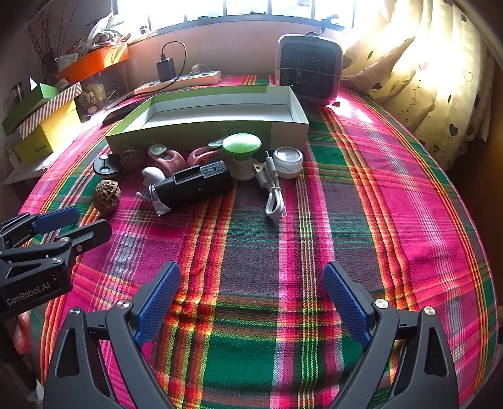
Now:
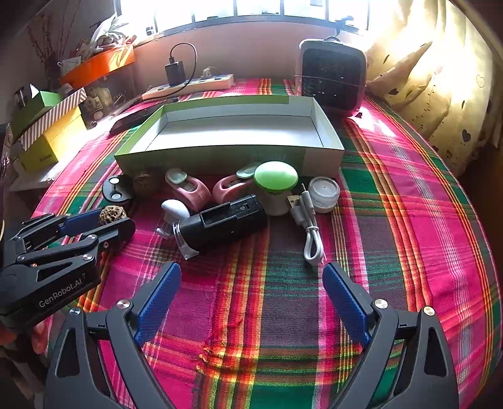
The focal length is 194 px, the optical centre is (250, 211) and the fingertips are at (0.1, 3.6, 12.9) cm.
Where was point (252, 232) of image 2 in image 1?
[220, 193]
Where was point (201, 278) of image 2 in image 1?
[170, 231]
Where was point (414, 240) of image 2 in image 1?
[385, 207]
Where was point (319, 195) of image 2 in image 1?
[282, 160]
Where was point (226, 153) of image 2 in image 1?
[201, 130]
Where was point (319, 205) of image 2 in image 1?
[283, 170]
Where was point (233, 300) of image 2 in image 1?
[197, 250]
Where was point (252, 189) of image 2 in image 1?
[222, 157]
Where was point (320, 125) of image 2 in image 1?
[293, 109]
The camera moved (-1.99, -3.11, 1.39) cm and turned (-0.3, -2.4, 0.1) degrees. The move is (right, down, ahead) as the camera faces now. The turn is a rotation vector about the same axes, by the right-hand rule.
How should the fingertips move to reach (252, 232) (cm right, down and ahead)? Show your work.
Match in image 1: (220, 193)
Lens distortion: small
With the camera's turn undone = (220, 193) rotated by (0.3, 2.4, -0.1) degrees = (228, 192)
Parallax in y = 192 - 232 = -40 px
Pixels from centre = 192 - 211 = -19 px
Depth = (focal length · move down - pixels from centre · move ahead) / parallax = (194 · (-3.11) - (-19) · 1.39) / (-40) = (-603.34 - (-26.41)) / (-40) = -576.93 / (-40) = 14.4 cm
Right of the camera = (x - centre x) · depth / focal length = (252 - 250) · 14.4 / 194 = 0.1 cm
Down from the camera = (y - centre y) · depth / focal length = (232 - 211) · 14.4 / 194 = 1.6 cm
From the fingertips = (right, down, depth) - fingertips = (0.1, 1.6, 14.4) - (0.1, 3.6, 12.9) = (0.0, -2.0, 1.5) cm
Would the fingertips close on that exact spot? no
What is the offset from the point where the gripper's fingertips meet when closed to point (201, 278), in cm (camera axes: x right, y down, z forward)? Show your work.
Match in image 1: (170, 231)
Lens distortion: small
With the camera's turn undone = (170, 231) rotated by (0.3, 2.4, -0.1) degrees = (179, 230)
Parallax in y = 230 - 278 = -48 px
Pixels from centre = 230 - 211 = 19 px
Depth = (focal length · move down - pixels from centre · move ahead) / parallax = (194 · (-3.11) - 19 · 1.39) / (-48) = (-603.34 - 26.41) / (-48) = -629.75 / (-48) = 13.1 cm
Right of the camera ≈ -3.5 cm
Down from the camera ≈ 4.8 cm
From the fingertips = (right, down, depth) - fingertips = (-3.5, 4.8, 13.1) - (0.1, 3.6, 12.9) = (-3.6, 1.2, 0.2) cm
Would the fingertips close on that exact spot? maybe
